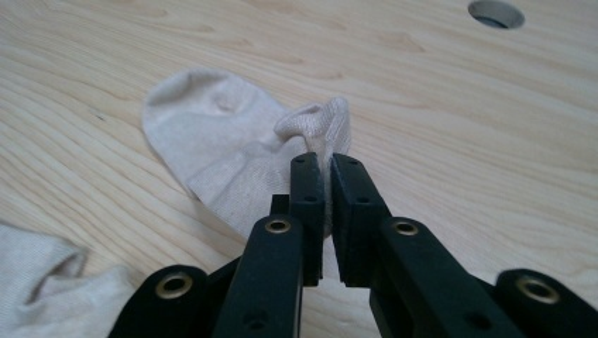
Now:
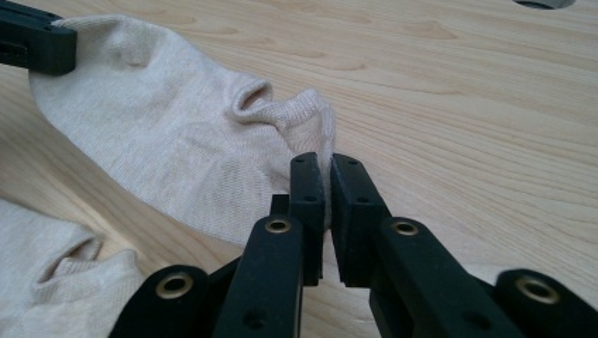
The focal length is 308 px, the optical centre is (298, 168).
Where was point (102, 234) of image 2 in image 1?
[85, 247]
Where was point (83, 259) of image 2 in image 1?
[69, 276]
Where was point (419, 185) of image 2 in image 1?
[393, 196]
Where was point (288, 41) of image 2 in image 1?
[266, 44]
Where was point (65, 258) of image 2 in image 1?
[50, 276]
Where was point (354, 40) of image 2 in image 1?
[331, 47]
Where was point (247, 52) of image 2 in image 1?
[225, 54]
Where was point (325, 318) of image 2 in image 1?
[312, 323]
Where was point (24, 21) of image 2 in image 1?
moved
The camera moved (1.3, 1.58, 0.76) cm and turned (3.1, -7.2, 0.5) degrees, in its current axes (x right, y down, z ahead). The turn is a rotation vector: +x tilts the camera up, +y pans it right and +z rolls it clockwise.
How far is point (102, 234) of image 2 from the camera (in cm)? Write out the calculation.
Same point in image 1: (85, 247)
Lens distortion: small
Corrected for the turn = (85, 247) rotated by (-3.1, 7.2, -0.5) degrees = (136, 260)
Shift in x = 136 - 102 = 34 px
Pixels from centre = 136 - 298 = -162 px
Depth = (focal length × move right - pixels from centre × move ahead) / shift = (308 × 1.3 - (-162) × 0.76) / 34 = (400.4 - (-123.12)) / 34 = 523.52 / 34 = 15.4 cm
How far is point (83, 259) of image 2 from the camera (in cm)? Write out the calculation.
Same point in image 1: (69, 276)
Lens distortion: small
Corrected for the turn = (69, 276) rotated by (-3.1, 7.2, -0.5) degrees = (121, 287)
Shift in x = 121 - 83 = 38 px
Pixels from centre = 121 - 298 = -177 px
Depth = (focal length × move right - pixels from centre × move ahead) / shift = (308 × 1.3 - (-177) × 0.76) / 38 = (400.4 - (-134.52)) / 38 = 534.92 / 38 = 14.1 cm
